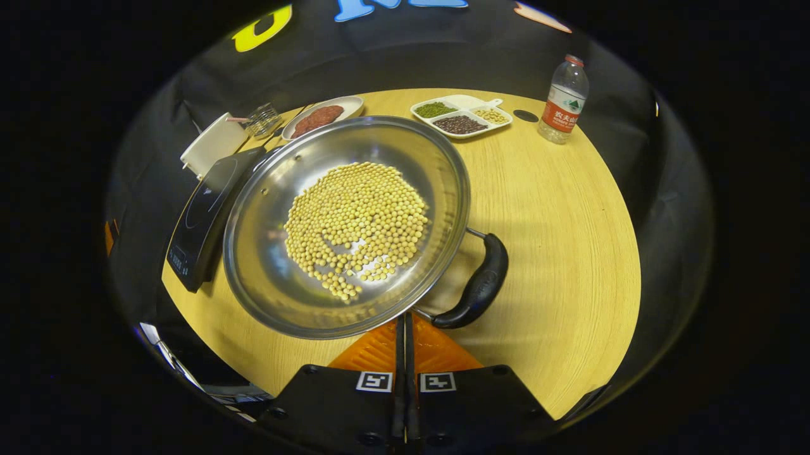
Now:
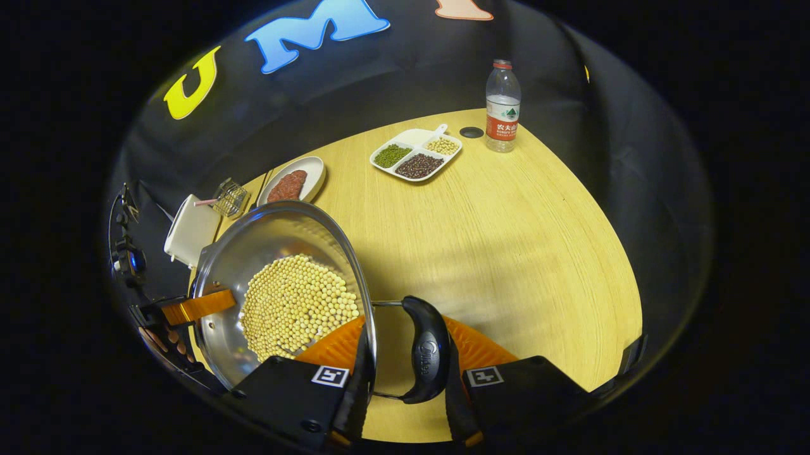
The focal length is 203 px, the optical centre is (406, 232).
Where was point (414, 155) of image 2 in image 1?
[458, 115]
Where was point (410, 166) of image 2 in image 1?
[450, 123]
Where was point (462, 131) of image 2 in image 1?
[515, 112]
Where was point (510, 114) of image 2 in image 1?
[572, 105]
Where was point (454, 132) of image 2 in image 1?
[507, 109]
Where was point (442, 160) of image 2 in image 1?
[485, 126]
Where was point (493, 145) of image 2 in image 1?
[545, 132]
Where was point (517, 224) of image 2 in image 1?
[547, 213]
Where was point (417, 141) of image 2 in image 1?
[466, 105]
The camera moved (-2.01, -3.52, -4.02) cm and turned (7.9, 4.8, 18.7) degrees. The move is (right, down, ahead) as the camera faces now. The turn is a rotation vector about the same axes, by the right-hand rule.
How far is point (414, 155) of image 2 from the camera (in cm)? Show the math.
In image 1: (458, 115)
Lens distortion: too large to triangulate
Estimated depth ≈ 38.0 cm
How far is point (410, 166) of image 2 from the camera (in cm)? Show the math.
In image 1: (450, 123)
Lens distortion: too large to triangulate
Estimated depth ≈ 36.1 cm
